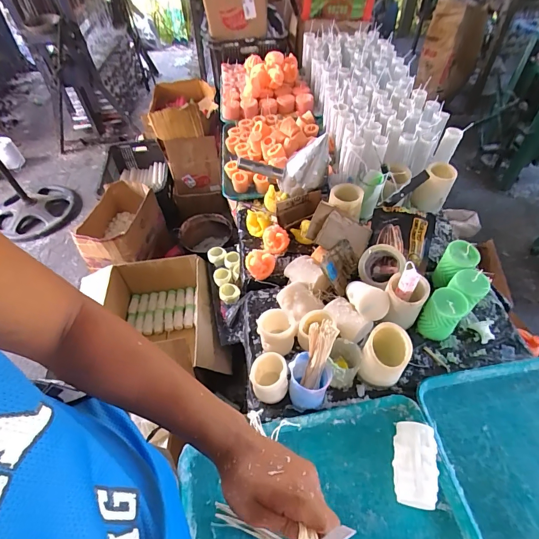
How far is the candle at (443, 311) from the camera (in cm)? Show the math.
Edges: (460, 292), (423, 337)
Actual span ≈ 12.2 cm
Span in pixels = √((460 − 423)² + (337 − 292)²) = 58 px
Focal length ≈ 360 px
Depth = focal length × actual span / span in pixels = 360 × 12.2 / 58 = 75.7 cm
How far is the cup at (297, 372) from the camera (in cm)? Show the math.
Edges: (304, 351), (304, 411)
Actual span ≈ 11.1 cm
Span in pixels = 411 − 351 = 60 px
Depth = focal length × actual span / span in pixels = 360 × 11.1 / 60 = 66.6 cm
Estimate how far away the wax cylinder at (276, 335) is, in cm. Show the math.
Edges: (279, 308), (279, 354)
Actual span ≈ 9.5 cm
Span in pixels = 354 − 308 = 46 px
Depth = focal length × actual span / span in pixels = 360 × 9.5 / 46 = 74.3 cm
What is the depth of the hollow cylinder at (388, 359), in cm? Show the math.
Edges: (399, 326), (370, 385)
Actual span ≈ 12.7 cm
Span in pixels = √((399 − 370)² + (385 − 326)²) = 66 px
Depth = focal length × actual span / span in pixels = 360 × 12.7 / 66 = 69.3 cm
